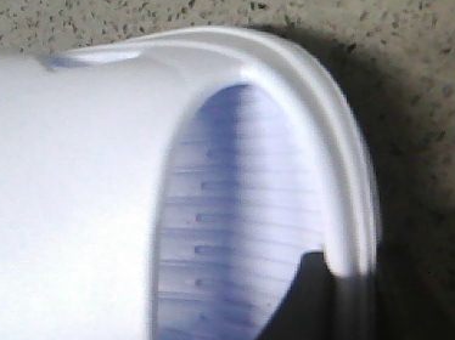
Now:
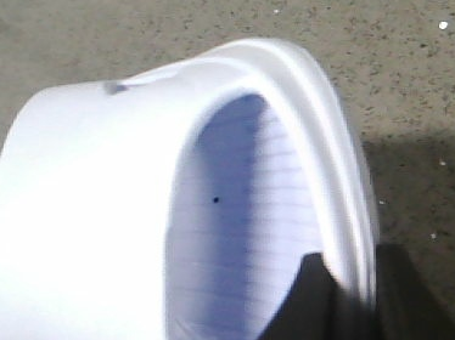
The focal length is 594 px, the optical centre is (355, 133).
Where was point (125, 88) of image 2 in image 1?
moved
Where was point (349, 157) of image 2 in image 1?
moved
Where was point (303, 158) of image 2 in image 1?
moved
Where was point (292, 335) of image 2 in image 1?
on the gripper
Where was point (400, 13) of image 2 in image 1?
out of view
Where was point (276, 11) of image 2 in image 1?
out of view
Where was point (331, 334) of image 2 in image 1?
on the gripper
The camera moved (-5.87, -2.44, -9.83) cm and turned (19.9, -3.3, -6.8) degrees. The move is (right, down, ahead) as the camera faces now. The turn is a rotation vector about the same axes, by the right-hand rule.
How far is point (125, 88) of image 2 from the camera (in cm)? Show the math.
Same point in image 1: it moved, so can't triangulate
Depth ~ 14.2 cm
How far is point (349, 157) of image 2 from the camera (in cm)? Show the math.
Same point in image 1: it moved, so can't triangulate
Depth ~ 11.2 cm
